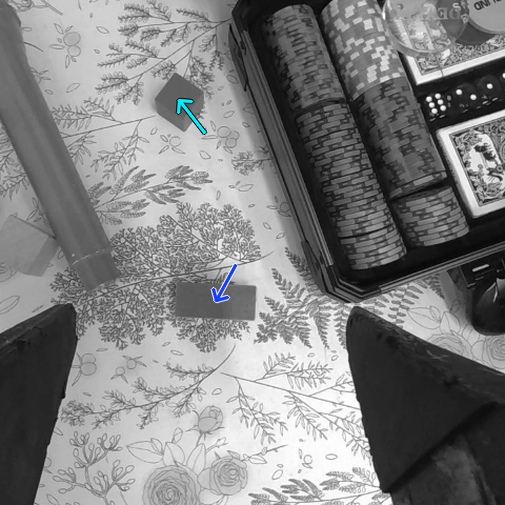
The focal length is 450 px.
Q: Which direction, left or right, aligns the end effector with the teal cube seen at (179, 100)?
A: left
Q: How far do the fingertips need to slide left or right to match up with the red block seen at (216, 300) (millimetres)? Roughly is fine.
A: 4 mm to the right
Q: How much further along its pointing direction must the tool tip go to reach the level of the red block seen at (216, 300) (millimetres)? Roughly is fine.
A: 94 mm
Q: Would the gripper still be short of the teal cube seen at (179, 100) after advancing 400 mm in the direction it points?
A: nope
